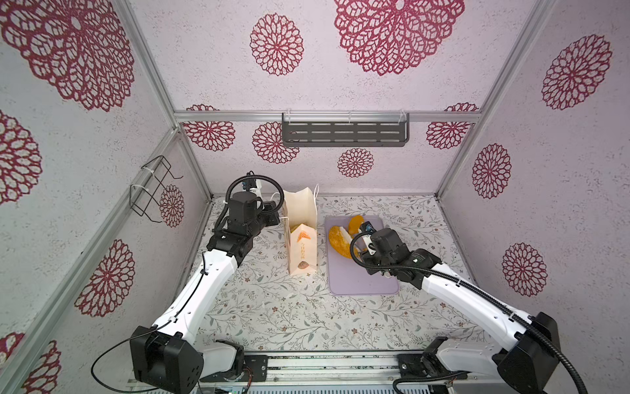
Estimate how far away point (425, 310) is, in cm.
87.6
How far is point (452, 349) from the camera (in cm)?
60.6
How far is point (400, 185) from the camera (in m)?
1.261
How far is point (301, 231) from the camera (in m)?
0.811
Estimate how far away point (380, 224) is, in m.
1.121
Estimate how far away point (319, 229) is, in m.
1.106
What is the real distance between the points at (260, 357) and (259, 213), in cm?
47.2
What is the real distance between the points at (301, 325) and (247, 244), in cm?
43.2
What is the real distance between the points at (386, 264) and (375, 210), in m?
0.581
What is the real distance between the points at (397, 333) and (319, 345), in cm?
26.5
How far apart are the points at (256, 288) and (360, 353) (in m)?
0.431
